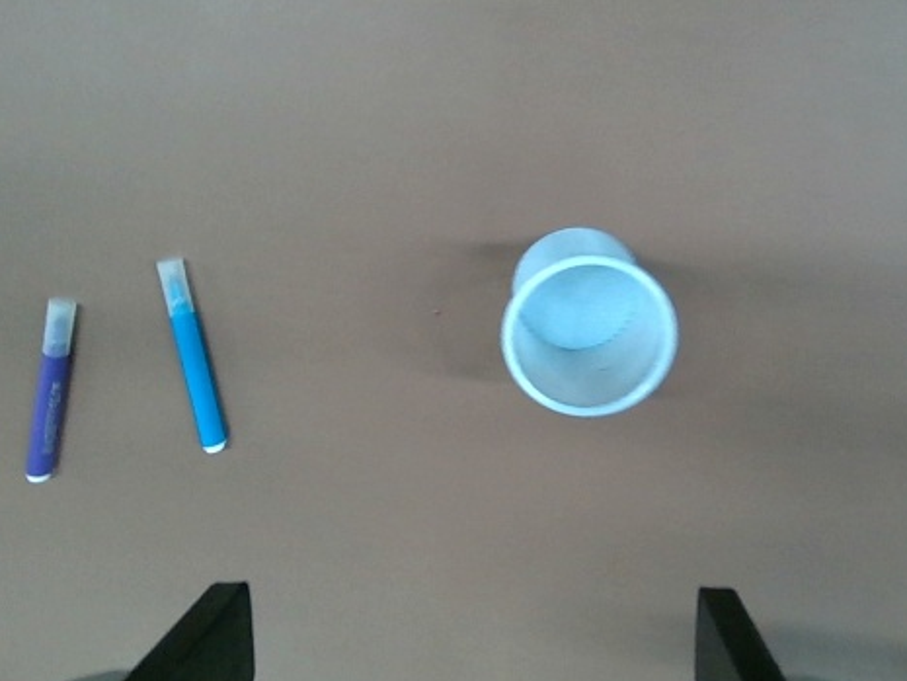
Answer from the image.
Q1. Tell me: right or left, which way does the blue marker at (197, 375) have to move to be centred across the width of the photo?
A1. Right

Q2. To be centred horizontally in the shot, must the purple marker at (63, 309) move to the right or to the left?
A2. Right

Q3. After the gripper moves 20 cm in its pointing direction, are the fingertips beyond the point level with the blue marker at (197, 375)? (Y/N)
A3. N

